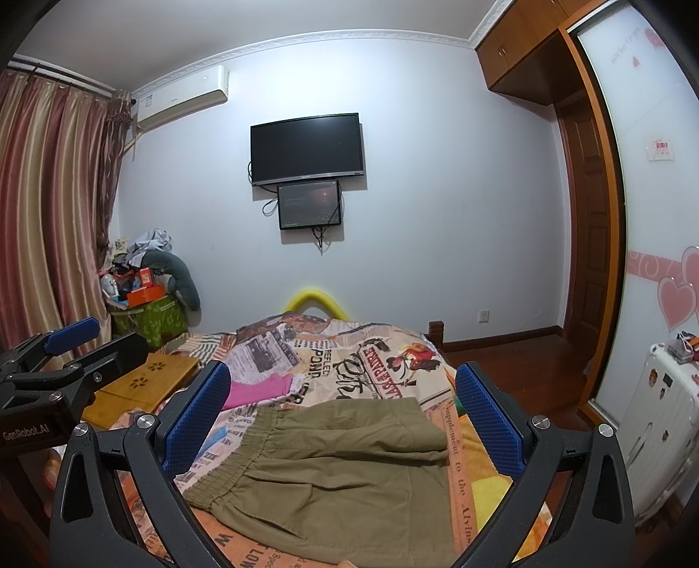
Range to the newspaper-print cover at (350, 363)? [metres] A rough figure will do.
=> 0.81 m
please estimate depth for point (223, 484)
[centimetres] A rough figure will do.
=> 30 cm
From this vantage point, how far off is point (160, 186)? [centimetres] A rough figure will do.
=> 165 cm
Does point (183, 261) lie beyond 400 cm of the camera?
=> no
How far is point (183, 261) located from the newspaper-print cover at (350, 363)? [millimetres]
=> 1605 mm
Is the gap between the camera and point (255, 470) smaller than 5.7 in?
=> no
